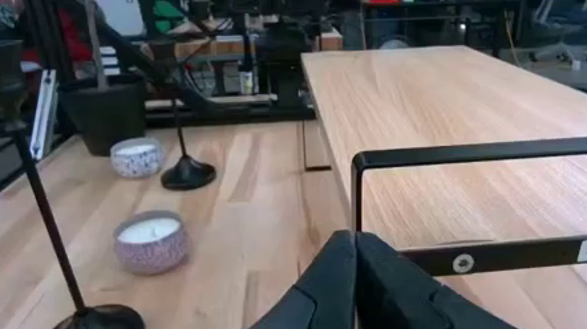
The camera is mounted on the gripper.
- the low round cup at pixel (150,258) horizontal side vs hand: left
- Hand cam up/down from the gripper's centerline for the low round cup at pixel (150,258): down
- the low round cup at pixel (150,258) offset from fingertips along pointing direction: 8.9 inches
